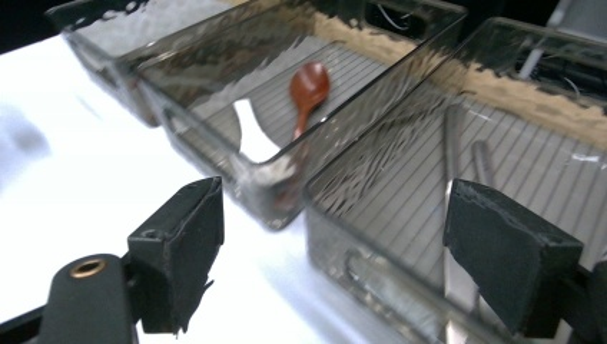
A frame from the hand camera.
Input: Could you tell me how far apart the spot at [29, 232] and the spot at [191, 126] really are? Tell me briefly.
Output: Measured point to point, the spot at [29, 232] and the spot at [191, 126] are 15.7 cm apart.
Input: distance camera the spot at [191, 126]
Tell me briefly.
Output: The spot at [191, 126] lies at roughly 21.9 cm from the camera.
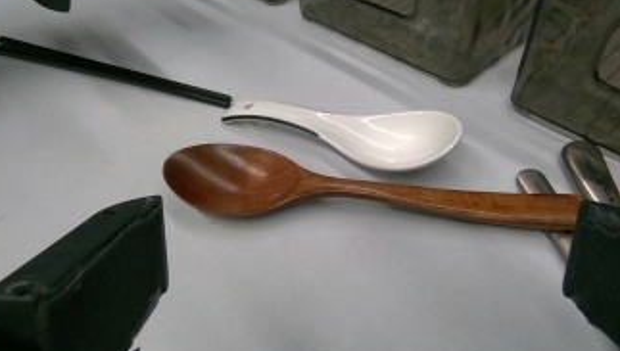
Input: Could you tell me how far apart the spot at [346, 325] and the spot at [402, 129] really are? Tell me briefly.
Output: Measured point to point, the spot at [346, 325] and the spot at [402, 129] are 9.6 cm apart.
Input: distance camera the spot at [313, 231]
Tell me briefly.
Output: The spot at [313, 231] lies at roughly 18.4 cm from the camera.
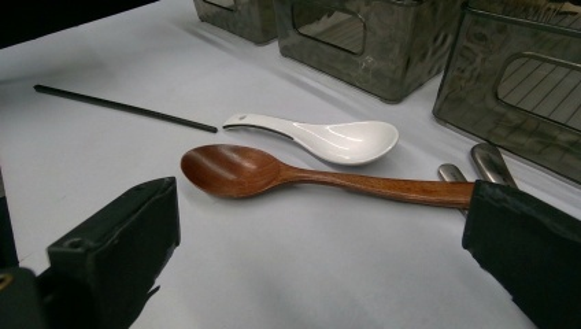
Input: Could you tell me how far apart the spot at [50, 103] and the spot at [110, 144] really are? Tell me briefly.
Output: Measured point to point, the spot at [50, 103] and the spot at [110, 144] are 12.6 cm apart.
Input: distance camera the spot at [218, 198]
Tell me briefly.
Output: The spot at [218, 198] lies at roughly 19.1 cm from the camera.
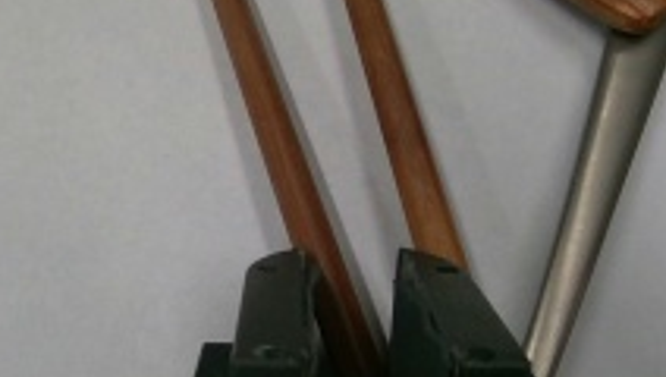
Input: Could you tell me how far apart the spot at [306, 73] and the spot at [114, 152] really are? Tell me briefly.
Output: Measured point to point, the spot at [306, 73] and the spot at [114, 152] are 3.8 cm apart.
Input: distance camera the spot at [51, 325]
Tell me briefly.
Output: The spot at [51, 325] lies at roughly 11.0 cm from the camera.
